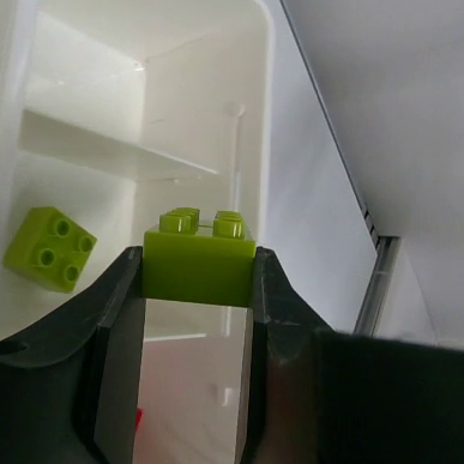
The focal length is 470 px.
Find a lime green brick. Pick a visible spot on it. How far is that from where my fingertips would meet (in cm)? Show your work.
Where the fingertips would meet: pixel (183, 262), depth: about 14.9 cm
Lime green brick: pixel (49, 249), depth: about 21.9 cm
Forward = object depth - fingertip depth = 21.9 - 14.9 = 7.0 cm
Right of the fingertips: about -6.5 cm
Down from the fingertips: about 0.2 cm
Total distance = sqrt(forward^2 + right^2 + down^2) = sqrt(7.0^2 + (-6.5)^2 + 0.2^2) = 9.6 cm
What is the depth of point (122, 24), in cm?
26.3
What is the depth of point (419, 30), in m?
0.478
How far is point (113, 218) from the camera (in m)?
0.282
